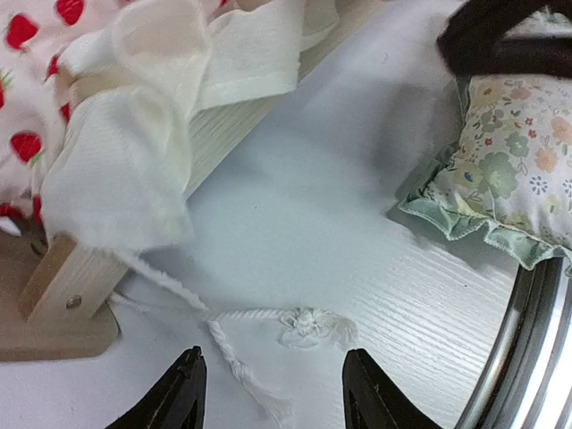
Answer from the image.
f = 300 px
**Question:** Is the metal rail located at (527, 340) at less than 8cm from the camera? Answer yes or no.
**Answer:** no

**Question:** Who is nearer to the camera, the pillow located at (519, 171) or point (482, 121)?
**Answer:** the pillow located at (519, 171)

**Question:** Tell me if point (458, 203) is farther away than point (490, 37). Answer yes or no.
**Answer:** yes

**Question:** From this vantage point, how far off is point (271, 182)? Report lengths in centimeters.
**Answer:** 19.9cm

